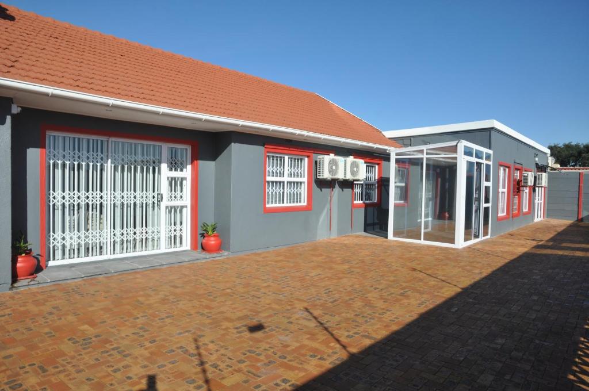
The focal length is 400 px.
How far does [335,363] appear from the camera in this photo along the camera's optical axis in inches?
154

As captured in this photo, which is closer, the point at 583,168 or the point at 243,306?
the point at 243,306

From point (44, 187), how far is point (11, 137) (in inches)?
38.4

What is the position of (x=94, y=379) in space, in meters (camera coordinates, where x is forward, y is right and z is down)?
(3.47, -1.74, 1.60)

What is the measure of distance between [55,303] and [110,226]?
260cm

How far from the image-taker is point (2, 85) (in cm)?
541

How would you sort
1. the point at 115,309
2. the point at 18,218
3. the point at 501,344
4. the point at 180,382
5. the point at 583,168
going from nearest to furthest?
the point at 180,382
the point at 501,344
the point at 115,309
the point at 18,218
the point at 583,168

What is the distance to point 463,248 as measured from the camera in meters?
10.7

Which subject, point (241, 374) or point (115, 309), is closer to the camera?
point (241, 374)

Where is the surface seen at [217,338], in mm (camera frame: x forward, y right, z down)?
(4406, -846, 1582)

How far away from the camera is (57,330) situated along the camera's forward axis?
14.7ft

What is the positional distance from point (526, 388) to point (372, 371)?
1312 millimetres

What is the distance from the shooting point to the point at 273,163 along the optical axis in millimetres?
10062

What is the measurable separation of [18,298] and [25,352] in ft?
6.46

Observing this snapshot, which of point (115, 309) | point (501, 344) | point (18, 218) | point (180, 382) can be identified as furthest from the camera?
point (18, 218)

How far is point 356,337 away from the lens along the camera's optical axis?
454cm

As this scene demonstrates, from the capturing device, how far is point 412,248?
10602 mm

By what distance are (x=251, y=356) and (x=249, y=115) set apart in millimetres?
6275

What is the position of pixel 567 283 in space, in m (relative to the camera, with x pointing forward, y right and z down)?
(7.21, 4.92, 1.58)

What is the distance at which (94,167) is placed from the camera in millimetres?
7547

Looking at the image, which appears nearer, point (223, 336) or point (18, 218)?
point (223, 336)

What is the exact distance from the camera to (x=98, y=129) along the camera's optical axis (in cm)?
747

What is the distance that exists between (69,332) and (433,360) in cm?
392
